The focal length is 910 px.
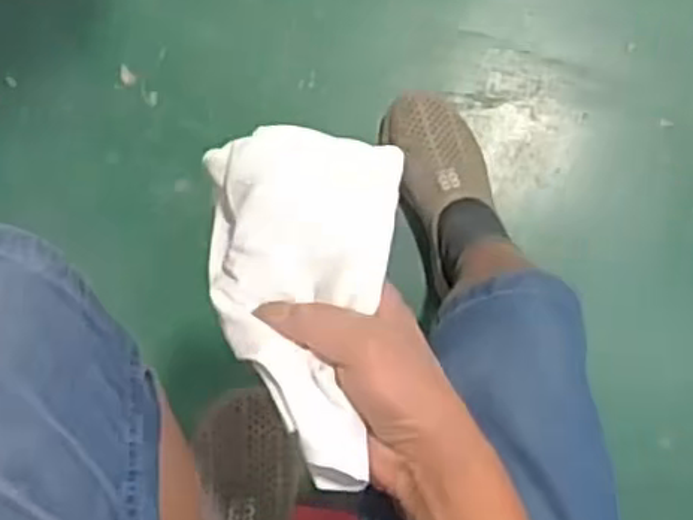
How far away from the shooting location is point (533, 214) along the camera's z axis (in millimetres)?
999

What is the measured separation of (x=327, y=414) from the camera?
44.8cm

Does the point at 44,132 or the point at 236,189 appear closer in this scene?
the point at 236,189

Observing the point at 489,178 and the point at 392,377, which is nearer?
the point at 392,377

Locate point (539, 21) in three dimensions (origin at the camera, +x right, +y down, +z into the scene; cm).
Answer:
(21.6, -26.6, 99.5)

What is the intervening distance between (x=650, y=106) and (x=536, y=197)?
0.536 ft

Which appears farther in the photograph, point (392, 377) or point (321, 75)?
point (321, 75)

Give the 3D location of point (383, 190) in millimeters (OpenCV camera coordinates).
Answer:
(19, -36, 471)

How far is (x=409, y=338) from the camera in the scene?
0.453 metres

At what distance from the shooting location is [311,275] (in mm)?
469

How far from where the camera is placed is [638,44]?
991 millimetres

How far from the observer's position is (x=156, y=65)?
1.008 metres

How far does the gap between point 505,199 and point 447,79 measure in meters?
0.148

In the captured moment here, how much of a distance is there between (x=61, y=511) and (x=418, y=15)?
28.05 inches

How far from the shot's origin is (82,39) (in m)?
1.019

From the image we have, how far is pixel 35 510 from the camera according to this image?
434 millimetres

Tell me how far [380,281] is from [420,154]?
19.40 inches

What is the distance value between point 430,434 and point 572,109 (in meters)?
0.649

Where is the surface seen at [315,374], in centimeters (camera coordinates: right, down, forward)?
(-1.4, 5.5, 45.1)

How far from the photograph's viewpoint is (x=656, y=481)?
1.023 meters

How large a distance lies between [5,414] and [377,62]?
26.18 inches
